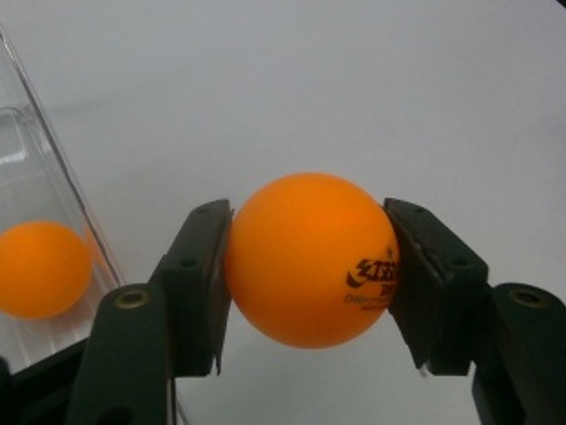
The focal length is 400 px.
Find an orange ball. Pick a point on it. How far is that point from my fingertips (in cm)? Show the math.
Where the fingertips would meet: pixel (302, 233), depth ≈ 11.4 cm
Orange ball: pixel (37, 266), depth ≈ 15.0 cm
Ahead = object depth - fingertip depth = 15.0 - 11.4 = 3.6 cm
Right of the fingertips ≈ -9.8 cm
Down from the fingertips ≈ 1.5 cm
Straight-line distance = √(ahead² + right² + down²) = √(3.6² + (-9.8)² + 1.5²) = 10.5 cm
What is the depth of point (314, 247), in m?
0.069
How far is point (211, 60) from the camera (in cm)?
27.8
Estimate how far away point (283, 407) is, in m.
0.188
